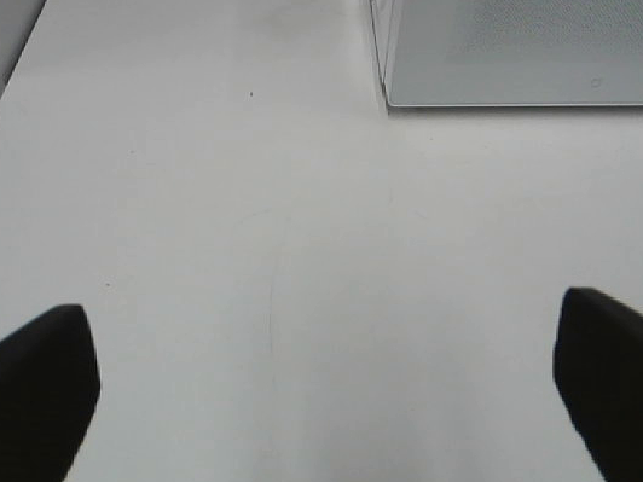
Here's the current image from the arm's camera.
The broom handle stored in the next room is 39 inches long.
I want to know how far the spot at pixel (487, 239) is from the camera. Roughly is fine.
468 mm.

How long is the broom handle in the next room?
The broom handle is 39 inches long.

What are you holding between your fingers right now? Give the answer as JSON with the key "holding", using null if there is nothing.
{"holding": null}

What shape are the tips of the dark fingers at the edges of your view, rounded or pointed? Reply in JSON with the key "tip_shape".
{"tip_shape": "rounded"}

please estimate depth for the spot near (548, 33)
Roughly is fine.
477 mm.

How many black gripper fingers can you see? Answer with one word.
Two

